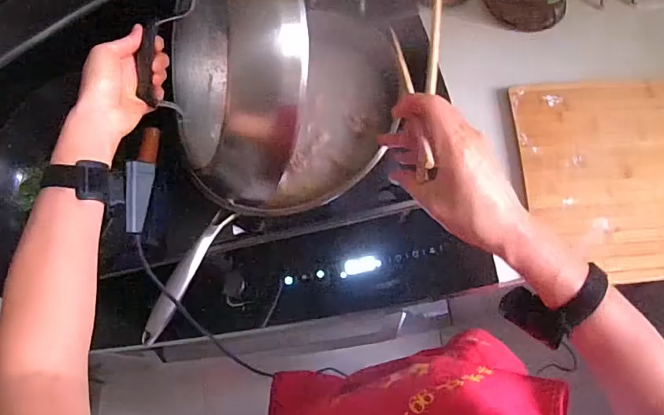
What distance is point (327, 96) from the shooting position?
2.201 ft

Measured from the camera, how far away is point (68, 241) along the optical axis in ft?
1.13

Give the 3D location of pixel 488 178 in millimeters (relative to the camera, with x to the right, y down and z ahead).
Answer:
(126, -23, 376)

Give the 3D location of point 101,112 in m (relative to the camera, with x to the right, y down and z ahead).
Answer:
(-0.206, -0.088, 0.398)

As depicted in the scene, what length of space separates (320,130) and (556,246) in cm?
38.0

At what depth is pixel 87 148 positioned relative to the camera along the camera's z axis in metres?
0.38

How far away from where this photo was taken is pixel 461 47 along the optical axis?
0.77m

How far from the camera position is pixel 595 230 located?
601 mm

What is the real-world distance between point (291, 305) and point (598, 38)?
680mm

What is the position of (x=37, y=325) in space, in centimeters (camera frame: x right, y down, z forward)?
(-21.1, 8.4, 29.7)

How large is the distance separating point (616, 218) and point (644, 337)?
0.31 m

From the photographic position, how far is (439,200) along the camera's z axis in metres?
0.39

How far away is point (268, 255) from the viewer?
2.370 feet

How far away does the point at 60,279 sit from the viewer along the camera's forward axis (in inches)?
12.83

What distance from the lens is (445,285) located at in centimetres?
69.8

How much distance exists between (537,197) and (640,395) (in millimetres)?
354
